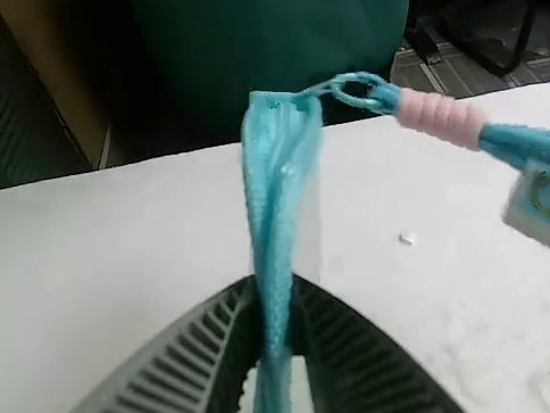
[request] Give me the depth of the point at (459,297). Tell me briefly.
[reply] 14.6 in or so.
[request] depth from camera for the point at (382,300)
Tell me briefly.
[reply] That's 15.1 in.
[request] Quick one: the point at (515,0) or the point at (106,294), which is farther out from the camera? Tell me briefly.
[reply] The point at (515,0) is farther.
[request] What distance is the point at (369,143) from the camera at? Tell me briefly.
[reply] About 19.7 in from the camera.
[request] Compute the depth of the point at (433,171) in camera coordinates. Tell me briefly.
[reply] Roughly 18.0 in from the viewpoint.
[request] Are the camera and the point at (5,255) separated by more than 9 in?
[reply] yes
